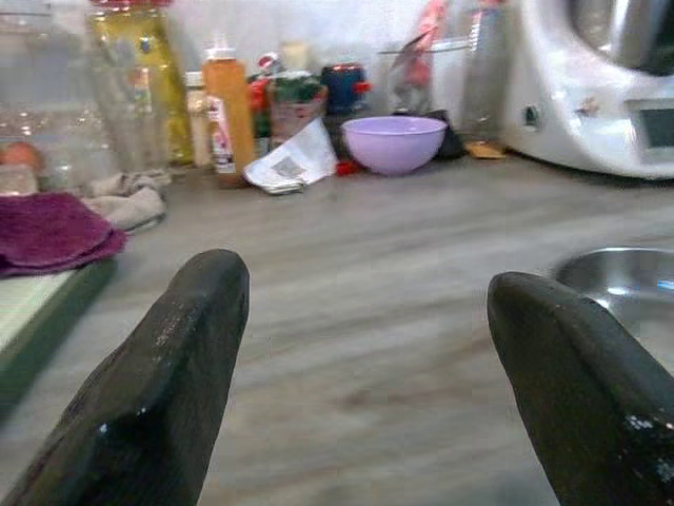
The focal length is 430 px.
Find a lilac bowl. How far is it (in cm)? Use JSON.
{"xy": [408, 152], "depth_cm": 55.2}
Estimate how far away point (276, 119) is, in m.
0.578
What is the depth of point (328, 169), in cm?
59.1
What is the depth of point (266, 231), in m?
0.426
